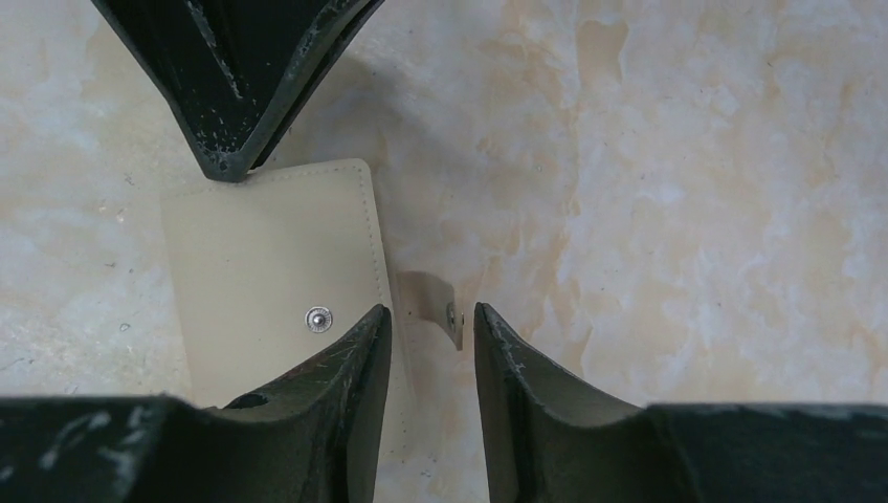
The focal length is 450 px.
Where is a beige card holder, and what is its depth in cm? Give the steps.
Position in the image: (275, 241)
Opposite edges: (176, 300), (385, 264)
Span in pixels = √((385 − 176)² + (300 − 264)²) = 212 px
True span ≈ 7.8 cm
Depth = focal length × true span ÷ span in pixels = 450 × 7.8 ÷ 212 = 16.6 cm
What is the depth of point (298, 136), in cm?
17.9
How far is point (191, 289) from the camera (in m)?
0.167
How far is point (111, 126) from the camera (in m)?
0.161
